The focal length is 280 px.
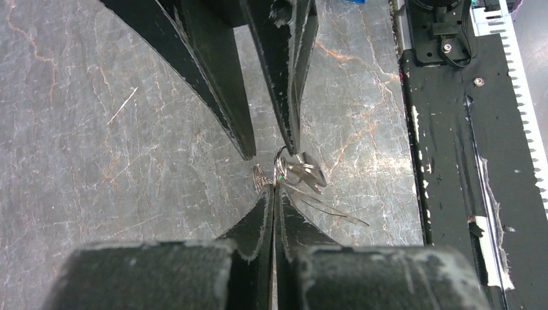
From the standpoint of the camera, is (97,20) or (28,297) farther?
(97,20)

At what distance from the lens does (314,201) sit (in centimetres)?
33.1

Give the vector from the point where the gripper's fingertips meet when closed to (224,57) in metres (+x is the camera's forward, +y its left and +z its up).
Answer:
(-0.008, 0.025, 0.069)

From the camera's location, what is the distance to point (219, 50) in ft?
0.45

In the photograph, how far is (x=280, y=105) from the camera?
13.0 cm

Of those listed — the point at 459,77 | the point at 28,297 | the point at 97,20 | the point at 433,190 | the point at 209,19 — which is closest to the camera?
the point at 209,19

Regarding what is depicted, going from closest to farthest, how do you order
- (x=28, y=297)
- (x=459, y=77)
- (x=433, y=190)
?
(x=433, y=190) < (x=459, y=77) < (x=28, y=297)

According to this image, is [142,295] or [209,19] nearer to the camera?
[142,295]

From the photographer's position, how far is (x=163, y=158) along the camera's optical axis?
37.8 centimetres

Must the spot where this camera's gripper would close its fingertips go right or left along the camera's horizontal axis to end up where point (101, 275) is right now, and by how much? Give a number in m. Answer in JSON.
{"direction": "left", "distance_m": 0.018}

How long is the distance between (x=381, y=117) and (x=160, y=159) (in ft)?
0.96

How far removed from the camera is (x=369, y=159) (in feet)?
1.09

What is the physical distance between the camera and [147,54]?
1.392ft

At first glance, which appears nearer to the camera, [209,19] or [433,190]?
[209,19]

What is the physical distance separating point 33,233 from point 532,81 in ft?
2.18

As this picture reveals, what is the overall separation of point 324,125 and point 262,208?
0.26 meters

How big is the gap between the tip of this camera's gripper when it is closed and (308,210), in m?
0.19

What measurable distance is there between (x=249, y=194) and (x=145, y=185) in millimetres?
145

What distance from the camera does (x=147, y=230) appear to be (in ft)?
1.17

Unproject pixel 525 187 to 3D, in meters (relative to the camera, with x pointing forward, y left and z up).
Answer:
(0.294, -0.262, -0.034)

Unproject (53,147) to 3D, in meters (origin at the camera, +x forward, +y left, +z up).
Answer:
(0.414, 0.337, 0.012)

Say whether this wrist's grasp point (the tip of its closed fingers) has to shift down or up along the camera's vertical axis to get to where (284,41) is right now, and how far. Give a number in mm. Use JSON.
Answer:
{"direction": "up", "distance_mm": 63}

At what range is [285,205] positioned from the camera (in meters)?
0.12

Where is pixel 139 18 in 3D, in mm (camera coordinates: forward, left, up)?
(101, 51, 50)

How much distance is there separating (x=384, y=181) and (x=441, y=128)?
91 millimetres

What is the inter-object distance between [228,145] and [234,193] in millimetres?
64

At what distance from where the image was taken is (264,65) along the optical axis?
0.378 ft
